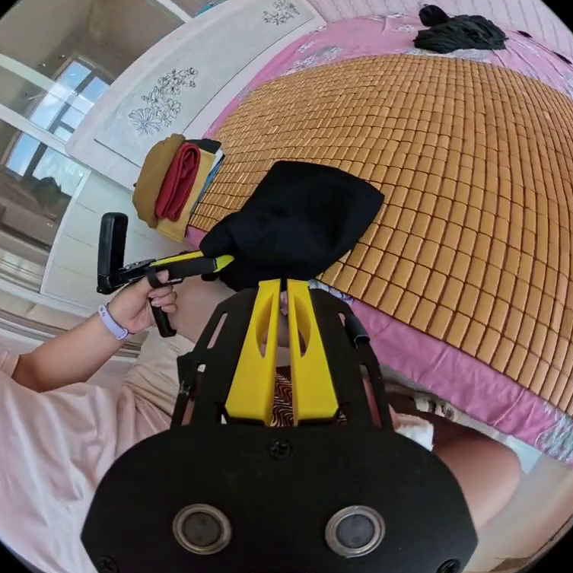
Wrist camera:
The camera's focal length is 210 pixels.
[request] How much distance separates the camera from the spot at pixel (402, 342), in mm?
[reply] The camera is 298 millimetres from the spot at pixel (402, 342).
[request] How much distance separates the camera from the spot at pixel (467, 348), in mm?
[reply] The camera is 231 millimetres from the spot at pixel (467, 348).
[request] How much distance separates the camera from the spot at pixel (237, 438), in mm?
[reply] The camera is 47 millimetres from the spot at pixel (237, 438).
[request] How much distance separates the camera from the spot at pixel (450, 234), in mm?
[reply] The camera is 278 millimetres from the spot at pixel (450, 234).
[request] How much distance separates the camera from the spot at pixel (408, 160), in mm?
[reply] The camera is 350 millimetres from the spot at pixel (408, 160).
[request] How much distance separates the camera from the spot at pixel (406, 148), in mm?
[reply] The camera is 362 millimetres from the spot at pixel (406, 148).
